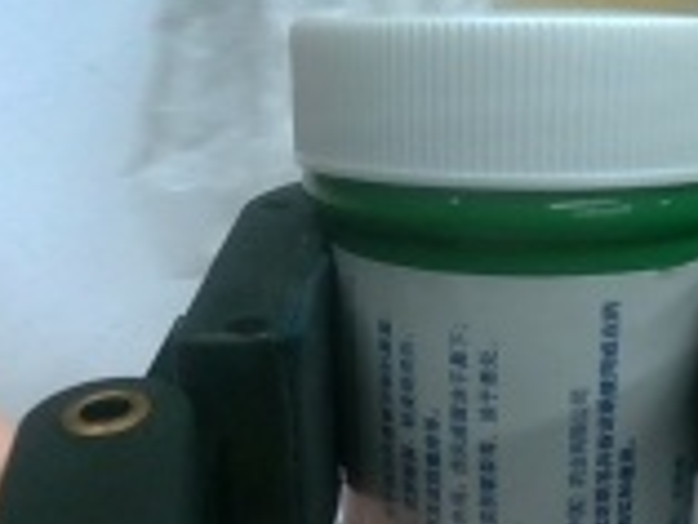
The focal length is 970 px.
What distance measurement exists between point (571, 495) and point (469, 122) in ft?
0.12

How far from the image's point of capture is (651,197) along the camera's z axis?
7.9cm

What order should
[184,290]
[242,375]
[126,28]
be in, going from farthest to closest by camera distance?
[126,28], [184,290], [242,375]

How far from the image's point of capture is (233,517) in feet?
0.26

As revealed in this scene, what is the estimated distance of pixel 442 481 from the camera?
8.8 centimetres

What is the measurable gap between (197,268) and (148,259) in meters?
0.01

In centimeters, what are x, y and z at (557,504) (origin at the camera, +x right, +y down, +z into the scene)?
(1.9, 2.2, 8.6)

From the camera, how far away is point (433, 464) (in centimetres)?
8.9

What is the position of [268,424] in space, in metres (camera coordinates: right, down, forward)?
(-0.006, 0.013, 0.077)

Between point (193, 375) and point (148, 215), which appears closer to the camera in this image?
point (193, 375)

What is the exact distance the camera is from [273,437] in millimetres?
77

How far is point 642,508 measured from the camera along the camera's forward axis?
8.7cm

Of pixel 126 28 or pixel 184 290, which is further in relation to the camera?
pixel 126 28

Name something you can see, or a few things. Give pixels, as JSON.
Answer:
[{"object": "jar", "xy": [526, 339]}]

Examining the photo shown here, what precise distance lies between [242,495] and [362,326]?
0.02 m

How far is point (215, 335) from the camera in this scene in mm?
77

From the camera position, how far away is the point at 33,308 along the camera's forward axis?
10.21 inches

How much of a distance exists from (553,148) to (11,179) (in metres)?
0.24
